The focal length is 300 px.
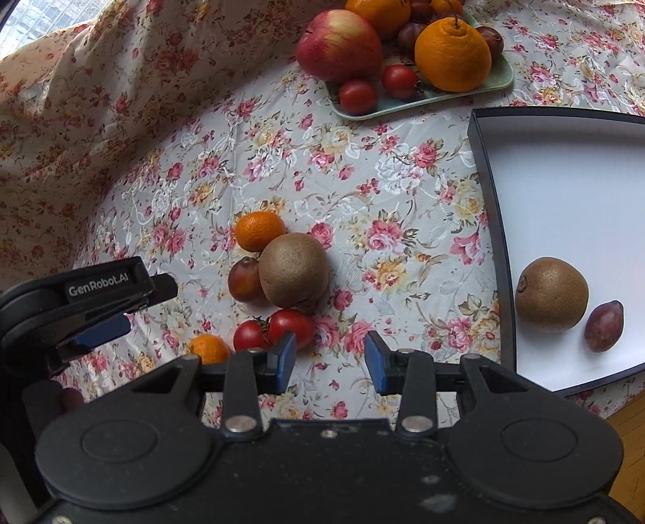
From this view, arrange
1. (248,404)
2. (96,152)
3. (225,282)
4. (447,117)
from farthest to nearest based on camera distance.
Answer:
(96,152)
(225,282)
(447,117)
(248,404)

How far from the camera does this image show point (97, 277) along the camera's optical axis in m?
0.10

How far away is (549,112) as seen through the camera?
165mm

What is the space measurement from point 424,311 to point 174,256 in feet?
0.82

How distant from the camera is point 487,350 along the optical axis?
0.20 m

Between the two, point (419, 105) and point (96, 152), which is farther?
point (96, 152)

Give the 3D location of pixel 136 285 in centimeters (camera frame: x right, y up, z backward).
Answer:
(-9.1, -1.0, -11.8)

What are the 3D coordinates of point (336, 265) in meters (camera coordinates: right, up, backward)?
(0.004, 0.000, -0.238)

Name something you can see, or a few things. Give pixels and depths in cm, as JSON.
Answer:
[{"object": "small mandarin", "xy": [210, 347], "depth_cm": 23.2}, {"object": "apple", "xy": [340, 45], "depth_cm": 19.3}, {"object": "loose kiwi", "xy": [294, 269], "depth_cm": 20.4}, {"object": "pale green tray", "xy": [427, 100], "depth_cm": 22.3}, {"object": "flowered cloth", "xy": [386, 225], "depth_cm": 23.0}, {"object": "black-rimmed white box", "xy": [492, 208], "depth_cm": 18.5}]

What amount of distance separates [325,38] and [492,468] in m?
0.27

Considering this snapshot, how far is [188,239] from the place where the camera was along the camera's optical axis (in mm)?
284

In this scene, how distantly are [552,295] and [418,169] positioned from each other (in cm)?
14.1

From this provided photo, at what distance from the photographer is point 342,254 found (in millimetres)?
238

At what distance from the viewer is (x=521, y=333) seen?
0.19 metres

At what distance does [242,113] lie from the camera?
0.28 m

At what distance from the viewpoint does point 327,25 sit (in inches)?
7.34

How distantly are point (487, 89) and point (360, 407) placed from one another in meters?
0.29

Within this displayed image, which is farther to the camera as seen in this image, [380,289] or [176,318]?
[176,318]
